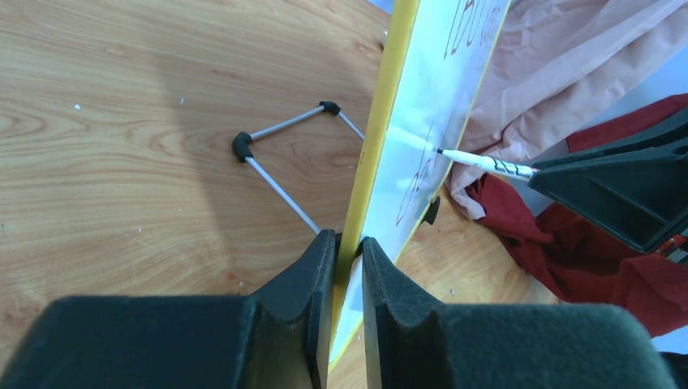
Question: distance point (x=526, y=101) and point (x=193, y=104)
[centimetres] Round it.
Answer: 37 centimeters

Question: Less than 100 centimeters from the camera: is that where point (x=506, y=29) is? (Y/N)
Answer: Y

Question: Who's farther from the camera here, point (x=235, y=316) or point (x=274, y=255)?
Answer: Point (x=274, y=255)

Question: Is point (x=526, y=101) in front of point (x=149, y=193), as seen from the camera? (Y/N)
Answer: N

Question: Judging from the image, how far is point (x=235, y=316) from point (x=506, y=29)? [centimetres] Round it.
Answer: 65 centimeters

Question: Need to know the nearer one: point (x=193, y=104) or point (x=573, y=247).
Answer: Point (x=193, y=104)

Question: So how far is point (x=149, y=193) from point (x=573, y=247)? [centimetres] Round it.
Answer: 60 centimeters

